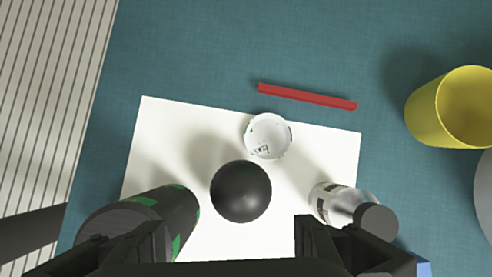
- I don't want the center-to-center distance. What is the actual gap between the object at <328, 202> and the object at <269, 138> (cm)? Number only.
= 5.4
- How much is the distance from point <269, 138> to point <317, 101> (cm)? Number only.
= 7.5
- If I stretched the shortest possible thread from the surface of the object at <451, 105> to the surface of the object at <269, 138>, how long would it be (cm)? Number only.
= 14.9
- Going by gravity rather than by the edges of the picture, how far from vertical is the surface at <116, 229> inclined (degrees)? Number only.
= 90
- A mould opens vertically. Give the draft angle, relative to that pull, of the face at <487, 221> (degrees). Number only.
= 4
